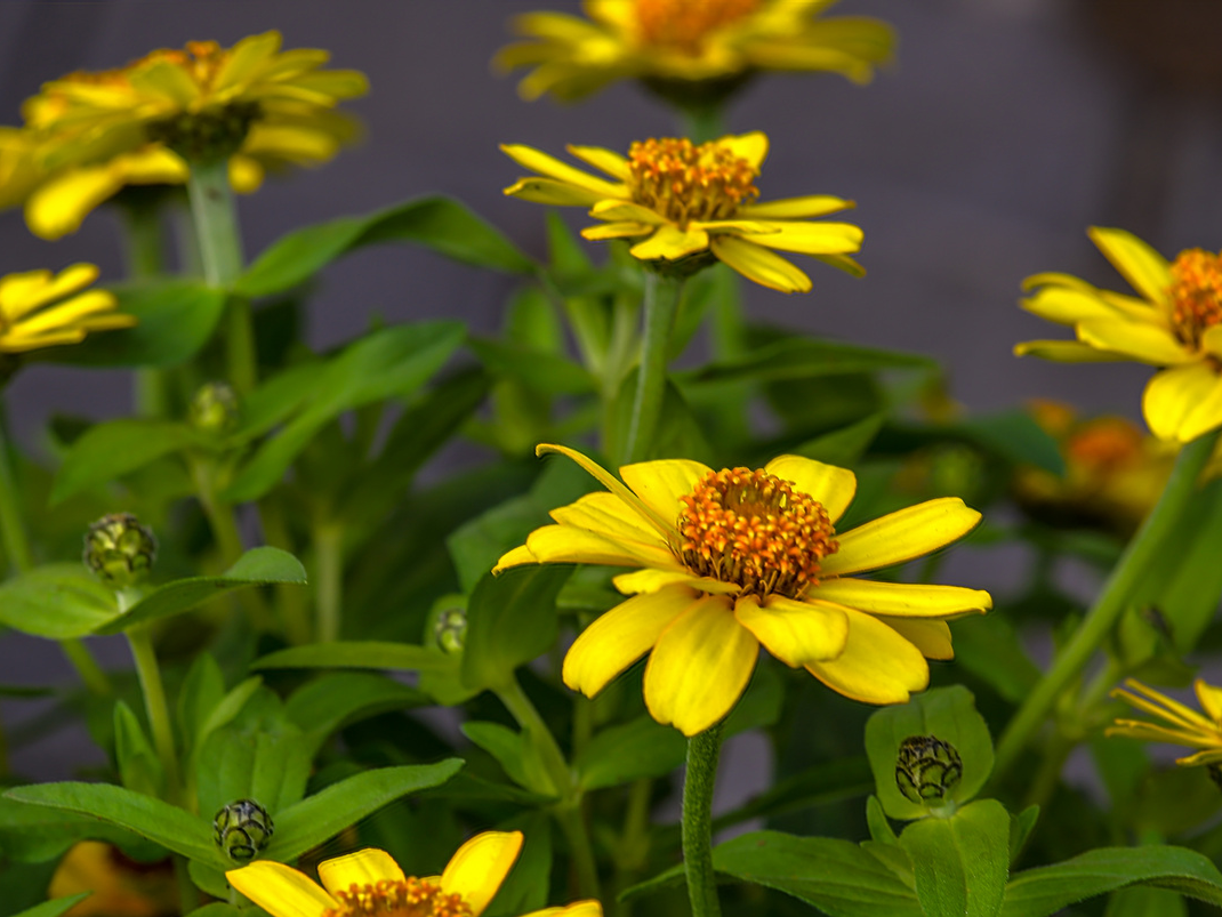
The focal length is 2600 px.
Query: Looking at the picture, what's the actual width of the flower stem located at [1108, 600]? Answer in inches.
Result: Around 0.1 inches.
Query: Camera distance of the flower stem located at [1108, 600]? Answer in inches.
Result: Around 10.2 inches.
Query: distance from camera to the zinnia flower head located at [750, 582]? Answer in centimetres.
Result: Around 20.5 centimetres.
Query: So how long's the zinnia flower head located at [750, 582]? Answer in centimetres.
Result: Around 3.9 centimetres.
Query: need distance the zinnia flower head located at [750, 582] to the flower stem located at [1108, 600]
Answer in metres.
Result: Around 0.068 metres.
